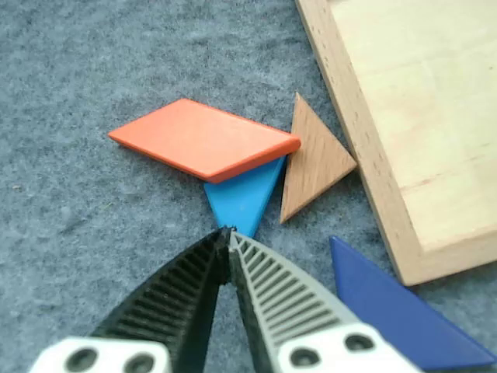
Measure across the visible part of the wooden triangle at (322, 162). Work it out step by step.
Physical span ≈ 2.2 cm
Endpoints: (289, 158), (355, 166)
Apparent span = √((355 - 289)² + (166 - 158)²) = 66 px
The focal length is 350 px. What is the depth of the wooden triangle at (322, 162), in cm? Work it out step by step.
Depth = focal length · physical span / apparent span = 350 · 2.2 / 66 = 11.7 cm
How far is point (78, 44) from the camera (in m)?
0.148
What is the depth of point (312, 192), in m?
0.120
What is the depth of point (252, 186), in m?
0.124
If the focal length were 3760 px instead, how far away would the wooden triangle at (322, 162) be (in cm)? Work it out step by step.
Depth = focal length · physical span / apparent span = 3760 · 2.2 / 66 = 125.3 cm
